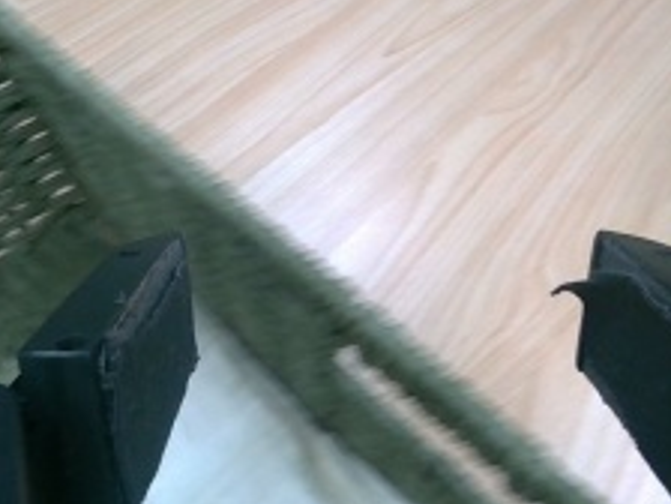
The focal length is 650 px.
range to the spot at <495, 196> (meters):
0.309
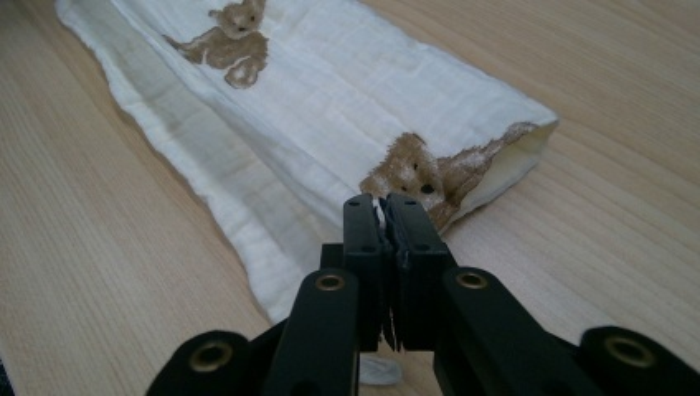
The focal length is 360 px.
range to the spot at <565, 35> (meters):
0.200
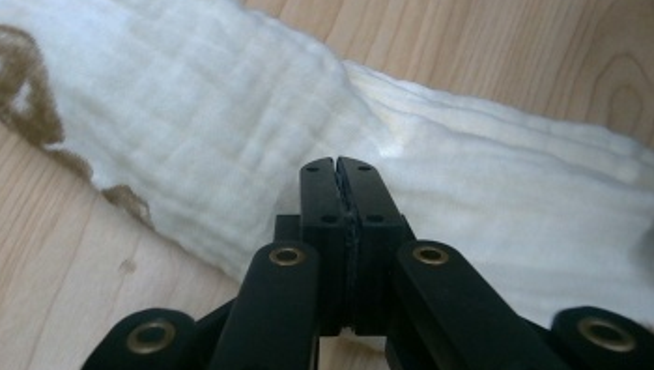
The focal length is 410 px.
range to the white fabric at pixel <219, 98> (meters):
0.100
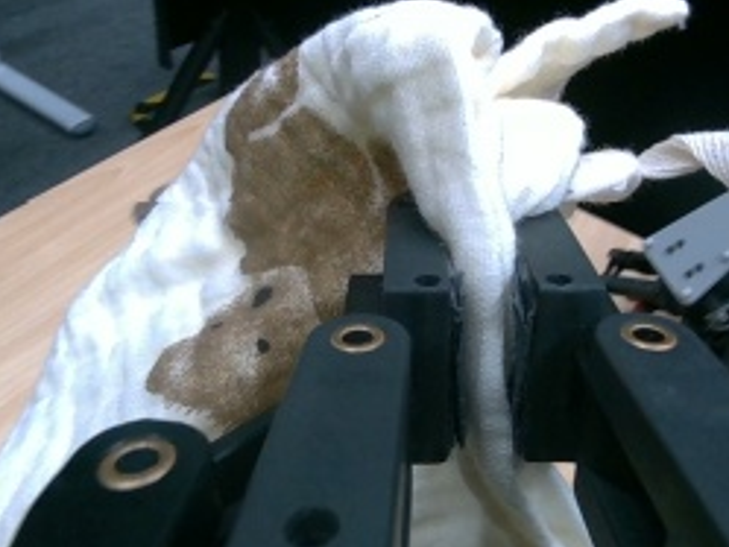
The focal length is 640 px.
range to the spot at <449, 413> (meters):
0.088
